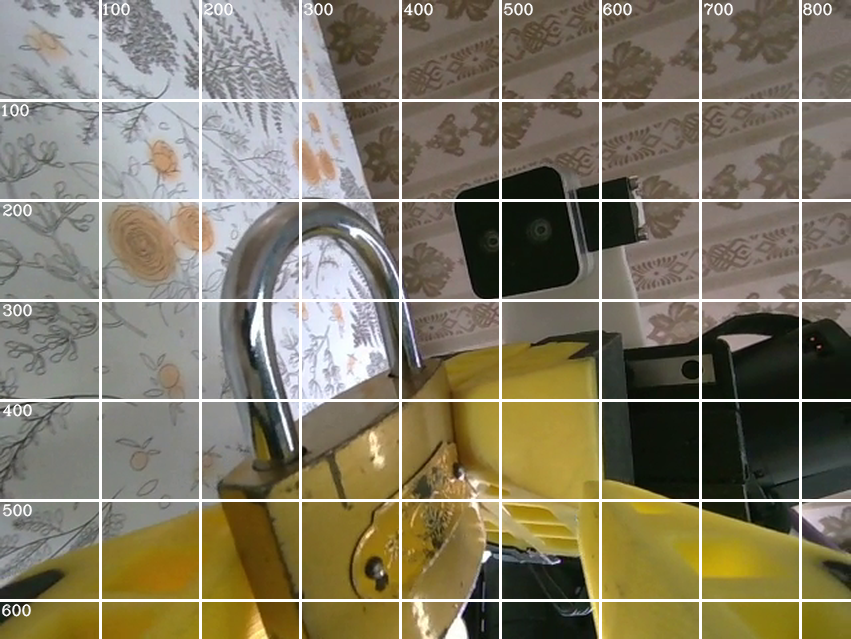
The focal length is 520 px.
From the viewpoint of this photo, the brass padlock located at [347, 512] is 69 millimetres away.
